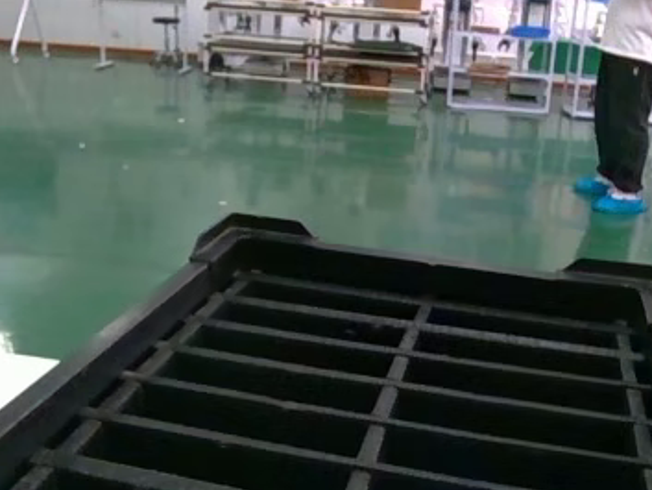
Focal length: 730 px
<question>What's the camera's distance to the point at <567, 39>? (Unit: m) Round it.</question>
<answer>Roughly 6.30 m.</answer>
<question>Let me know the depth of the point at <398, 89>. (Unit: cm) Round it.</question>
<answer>That's 673 cm.</answer>
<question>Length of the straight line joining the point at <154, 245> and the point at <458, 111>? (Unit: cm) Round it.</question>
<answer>Estimated: 436 cm.</answer>
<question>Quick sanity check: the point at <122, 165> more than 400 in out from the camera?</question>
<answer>No.</answer>
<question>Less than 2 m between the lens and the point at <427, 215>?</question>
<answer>No.</answer>
